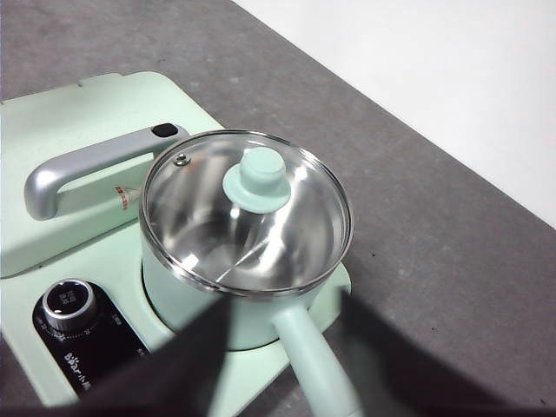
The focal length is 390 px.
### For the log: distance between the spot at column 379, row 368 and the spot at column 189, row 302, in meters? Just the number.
0.201

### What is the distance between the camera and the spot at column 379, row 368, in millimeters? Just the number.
80

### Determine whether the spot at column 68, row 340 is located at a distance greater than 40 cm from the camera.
no

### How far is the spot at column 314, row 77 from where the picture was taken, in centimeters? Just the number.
73.8

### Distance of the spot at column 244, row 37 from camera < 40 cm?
no

